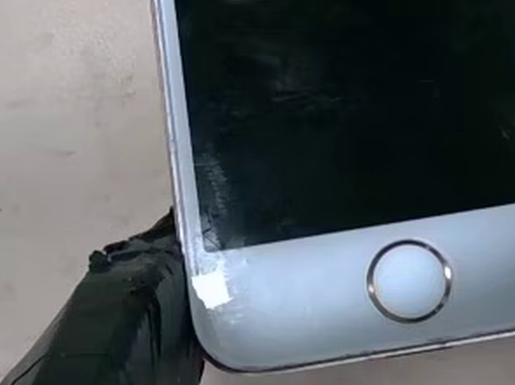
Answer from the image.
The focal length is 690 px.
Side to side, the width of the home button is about 0.010 m.
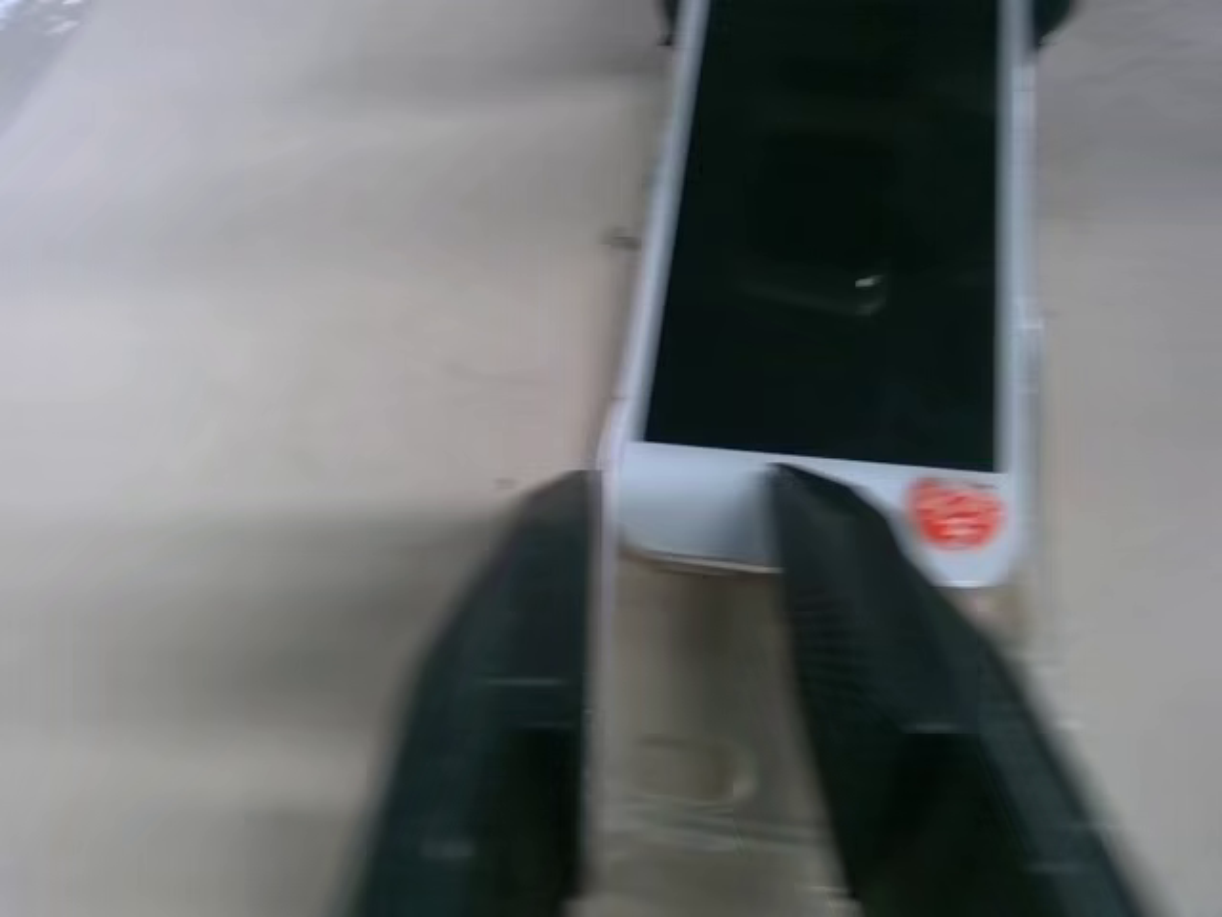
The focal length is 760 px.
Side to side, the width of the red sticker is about 0.011 m.
